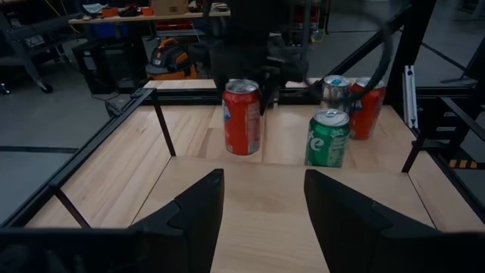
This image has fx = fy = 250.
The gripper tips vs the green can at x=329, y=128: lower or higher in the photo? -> Lower
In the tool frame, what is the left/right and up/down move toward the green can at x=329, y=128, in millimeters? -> 119 mm to the right and 57 mm down
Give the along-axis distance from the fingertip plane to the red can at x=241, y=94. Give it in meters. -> 0.249 m
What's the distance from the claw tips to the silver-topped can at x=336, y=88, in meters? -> 0.419 m
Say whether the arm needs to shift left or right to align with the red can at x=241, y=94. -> Left
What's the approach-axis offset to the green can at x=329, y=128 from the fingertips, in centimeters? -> 26.1 cm
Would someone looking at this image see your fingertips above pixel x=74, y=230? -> Yes
